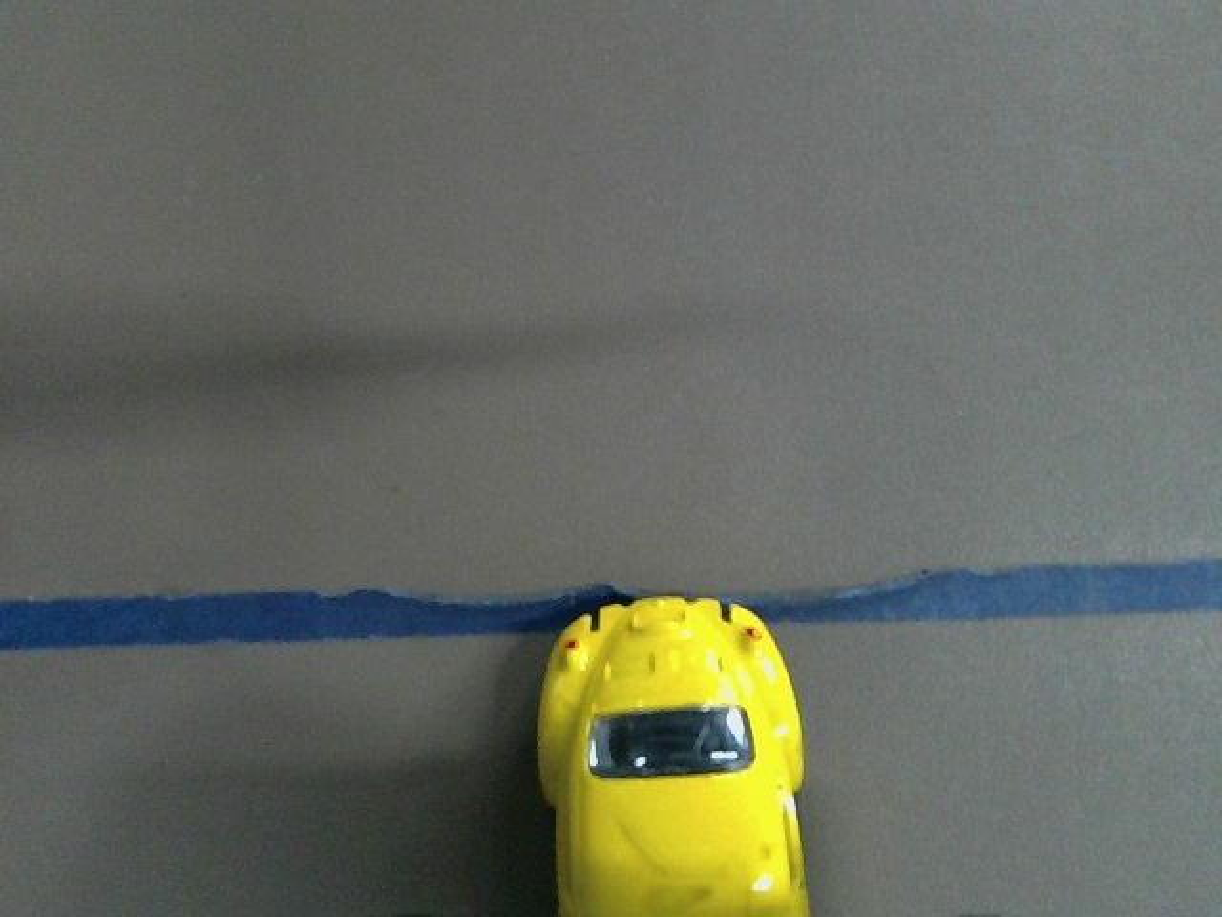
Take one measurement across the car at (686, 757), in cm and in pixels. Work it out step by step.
Physical span ≈ 4.6 cm
Opposite edges: (540, 761), (803, 754)
Span in the image = √((803 − 540)² + (761 − 754)²) = 263 px
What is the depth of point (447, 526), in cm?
18.1
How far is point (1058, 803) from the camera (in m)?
0.172
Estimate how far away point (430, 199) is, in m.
0.186
